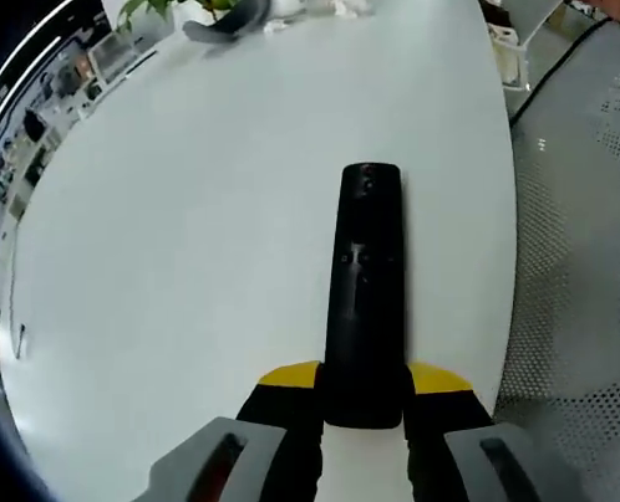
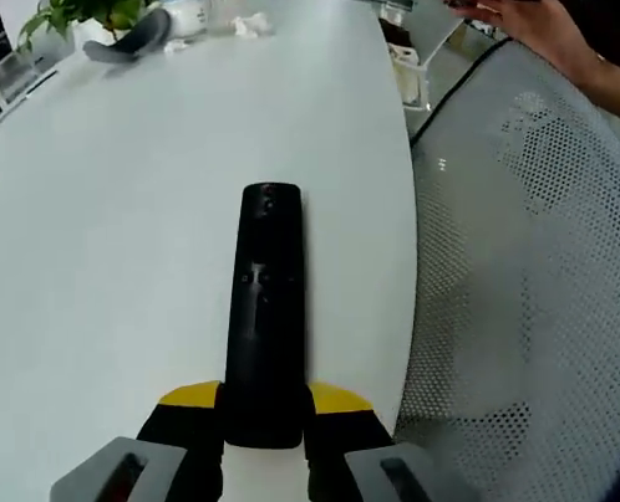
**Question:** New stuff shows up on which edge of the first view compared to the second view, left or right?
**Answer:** left

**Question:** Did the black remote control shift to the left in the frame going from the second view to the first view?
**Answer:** no

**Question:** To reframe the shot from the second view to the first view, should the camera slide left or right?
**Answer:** left

